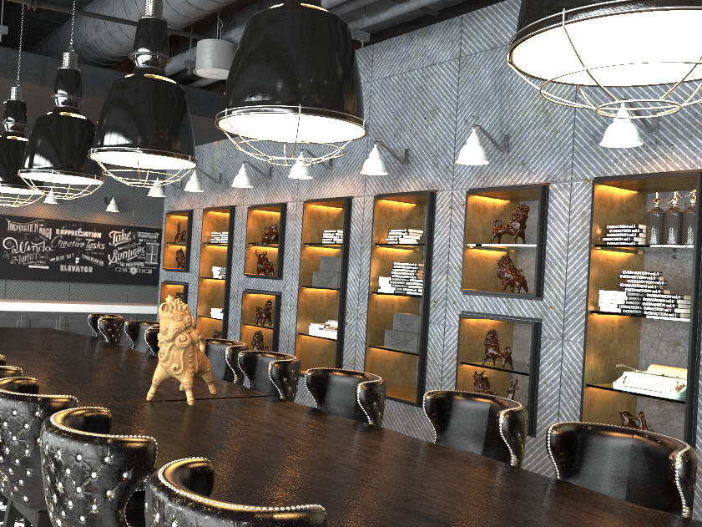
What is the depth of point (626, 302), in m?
4.948
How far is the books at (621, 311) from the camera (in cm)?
496.3
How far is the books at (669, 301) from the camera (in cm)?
474.7
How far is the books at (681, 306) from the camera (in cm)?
474.0
